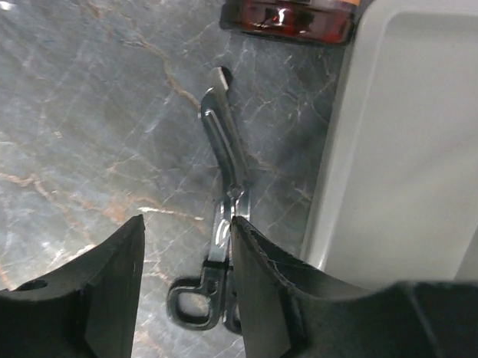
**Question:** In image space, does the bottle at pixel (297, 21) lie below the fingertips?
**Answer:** No

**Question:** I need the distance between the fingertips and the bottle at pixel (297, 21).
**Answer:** About 0.090 meters

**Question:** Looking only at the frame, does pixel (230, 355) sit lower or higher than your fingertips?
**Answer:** Lower

